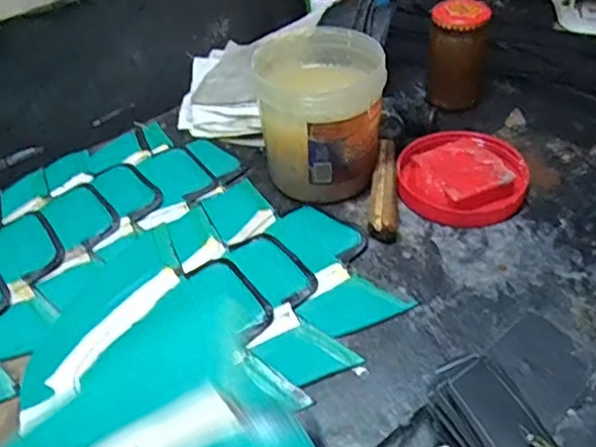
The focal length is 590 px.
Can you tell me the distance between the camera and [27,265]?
1.706 feet

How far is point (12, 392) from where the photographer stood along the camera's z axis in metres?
0.450

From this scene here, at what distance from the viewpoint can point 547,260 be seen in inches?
20.06

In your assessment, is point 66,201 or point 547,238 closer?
point 547,238

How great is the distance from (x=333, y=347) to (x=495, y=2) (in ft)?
2.050

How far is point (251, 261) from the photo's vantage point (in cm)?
51.3

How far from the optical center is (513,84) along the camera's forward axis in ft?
2.298

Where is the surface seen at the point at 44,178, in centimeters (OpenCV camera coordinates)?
(-26.7, -4.7, 62.6)

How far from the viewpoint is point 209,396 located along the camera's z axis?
1.065 feet

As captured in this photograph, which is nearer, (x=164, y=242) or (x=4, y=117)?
(x=164, y=242)

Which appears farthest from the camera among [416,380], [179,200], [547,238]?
[179,200]

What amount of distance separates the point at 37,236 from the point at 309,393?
293mm

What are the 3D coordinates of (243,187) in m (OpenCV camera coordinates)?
(-0.054, -0.036, 0.598)

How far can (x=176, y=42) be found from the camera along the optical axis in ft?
2.391

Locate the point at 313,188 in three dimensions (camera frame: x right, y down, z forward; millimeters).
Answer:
(15, -33, 569)

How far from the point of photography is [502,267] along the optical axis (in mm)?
506

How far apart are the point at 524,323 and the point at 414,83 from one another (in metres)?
0.359

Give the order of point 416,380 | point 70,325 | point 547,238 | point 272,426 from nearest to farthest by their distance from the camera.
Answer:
point 272,426
point 416,380
point 70,325
point 547,238

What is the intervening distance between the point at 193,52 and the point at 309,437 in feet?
1.857

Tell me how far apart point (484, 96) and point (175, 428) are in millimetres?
531

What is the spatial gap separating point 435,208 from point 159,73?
392 millimetres

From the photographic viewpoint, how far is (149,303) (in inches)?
19.07

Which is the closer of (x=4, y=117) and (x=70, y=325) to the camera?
(x=70, y=325)
